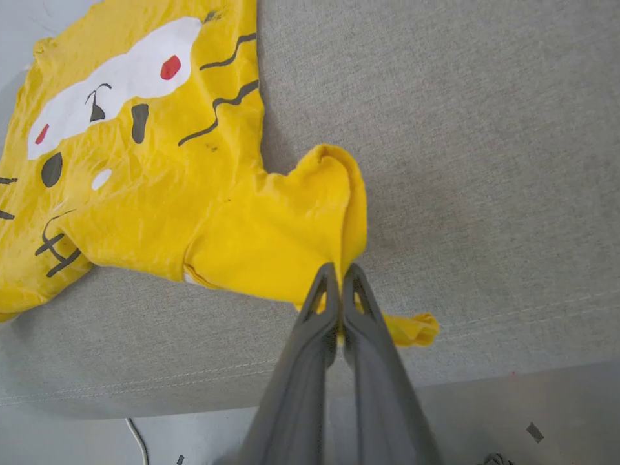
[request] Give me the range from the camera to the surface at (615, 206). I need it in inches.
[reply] 4.6 in
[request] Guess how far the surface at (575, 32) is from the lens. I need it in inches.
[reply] 5.1 in
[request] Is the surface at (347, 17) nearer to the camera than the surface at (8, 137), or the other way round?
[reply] The surface at (347, 17)
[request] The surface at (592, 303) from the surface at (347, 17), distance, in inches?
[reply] 7.7 in
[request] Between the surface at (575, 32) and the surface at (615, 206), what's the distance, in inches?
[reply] 3.3 in
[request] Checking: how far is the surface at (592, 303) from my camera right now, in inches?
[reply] 4.8 in
